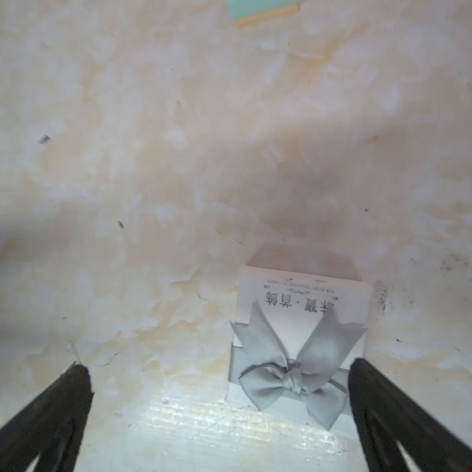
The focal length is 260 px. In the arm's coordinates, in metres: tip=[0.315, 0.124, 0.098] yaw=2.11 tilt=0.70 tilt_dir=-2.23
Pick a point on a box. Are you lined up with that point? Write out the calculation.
Box: at (293, 297)
Spot straight below the gripper: (253, 339)
Offset right in the picture ~ 0.023 m
Offset up in the picture ~ 0.023 m
Picture right, in the arm's axes = (cos(yaw), sin(yaw)) = (cos(2.11), sin(2.11)) = (-0.513, 0.858)
Picture up, in the arm's axes = (-sin(yaw), cos(yaw)) = (-0.858, -0.513)
Move = offset right * picture right + offset up * picture up = 0.023 * (-0.513, 0.858) + 0.023 * (-0.858, -0.513) = (-0.032, 0.008) m
New position = tip + move = (0.315, 0.124) + (-0.032, 0.008) = (0.283, 0.132) m
Length of the move = sqrt((-0.032)**2 + 0.008**2) = 0.033 m
Lined up (within 0.02 m)? 0.033 >= 0.02, so no
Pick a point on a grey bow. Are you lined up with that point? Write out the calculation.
Grey bow: at (272, 376)
Spot straight below the gripper: (253, 339)
Offset right in the picture ~ 0.011 m
Offset up in the picture ~ -0.017 m
Picture right, in the arm's axes = (cos(yaw), sin(yaw)) = (cos(2.11), sin(2.11)) = (-0.513, 0.858)
Picture up, in the arm's axes = (-sin(yaw), cos(yaw)) = (-0.858, -0.513)
Move = offset right * picture right + offset up * picture up = 0.011 * (-0.513, 0.858) + (-0.017) * (-0.858, -0.513) = (0.009, 0.018) m
New position = tip + move = (0.315, 0.124) + (0.009, 0.018) = (0.324, 0.142) m
Length of the move = sqrt(0.009**2 + 0.018**2) = 0.02012 m
Lined up (within 0.02 m)? 0.02012 >= 0.02, so no
